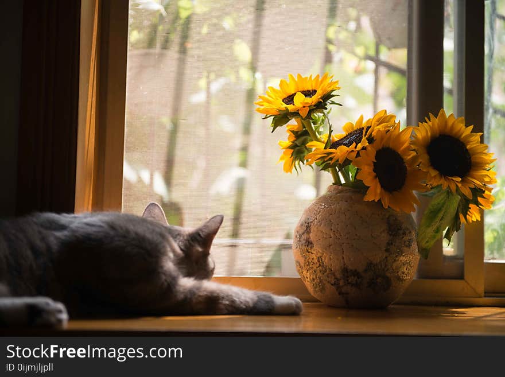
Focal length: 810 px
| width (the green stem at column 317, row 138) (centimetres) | 1 |
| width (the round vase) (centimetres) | 18 |
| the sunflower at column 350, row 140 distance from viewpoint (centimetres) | 113 |
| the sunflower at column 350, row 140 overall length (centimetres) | 14 |
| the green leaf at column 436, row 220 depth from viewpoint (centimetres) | 113 |
